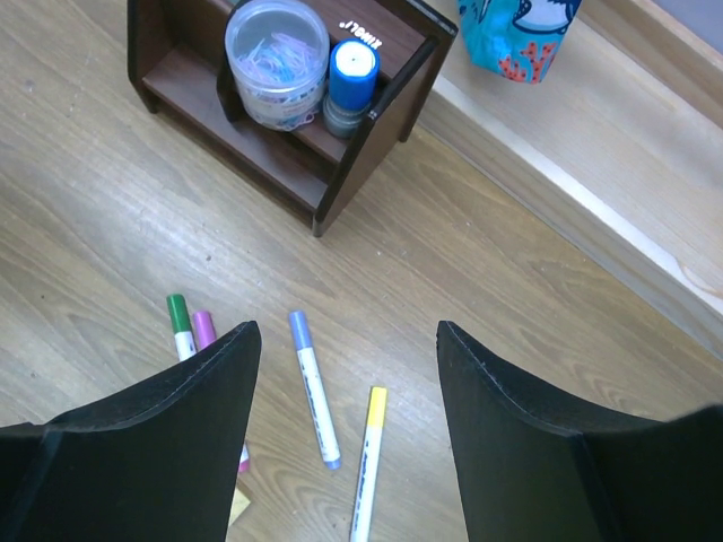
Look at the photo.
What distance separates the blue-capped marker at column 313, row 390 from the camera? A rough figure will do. 34 cm
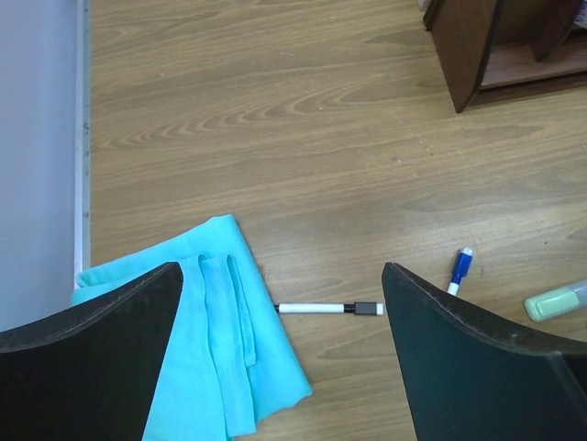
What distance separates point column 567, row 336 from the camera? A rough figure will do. 36 cm
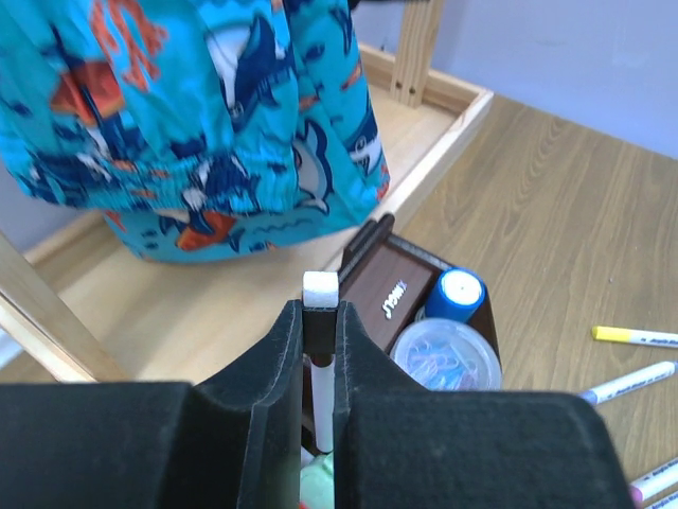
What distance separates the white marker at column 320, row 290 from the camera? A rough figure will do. 14 cm
